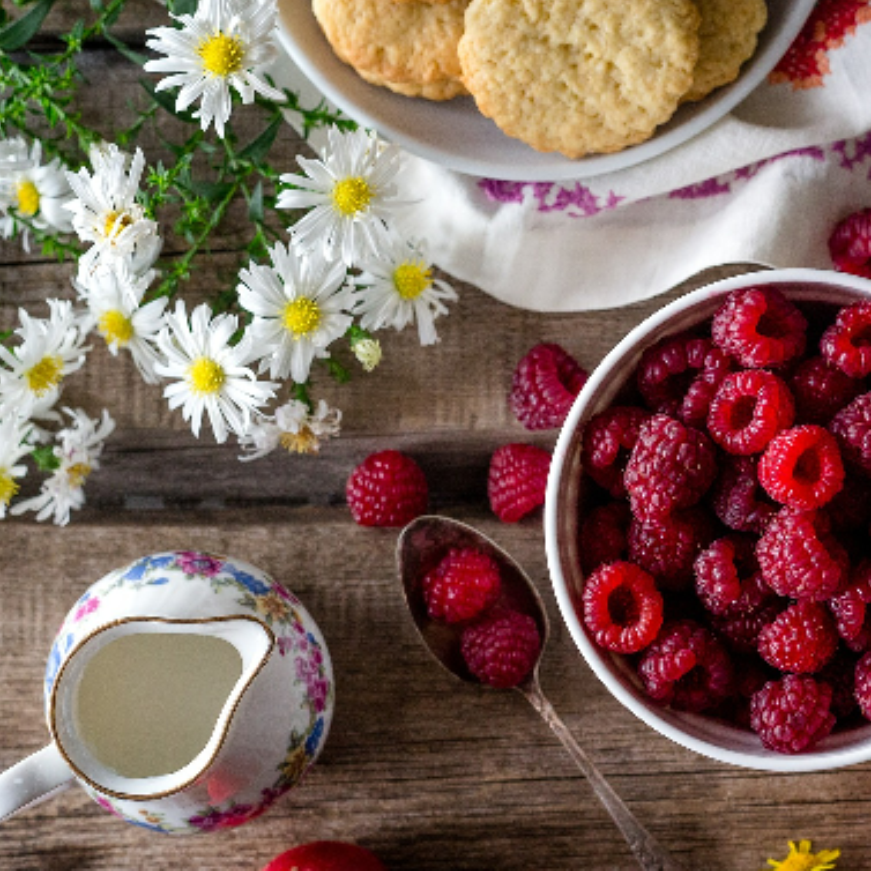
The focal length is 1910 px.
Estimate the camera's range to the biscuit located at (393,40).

19.5 in.

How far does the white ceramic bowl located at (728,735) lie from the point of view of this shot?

18.7 in.

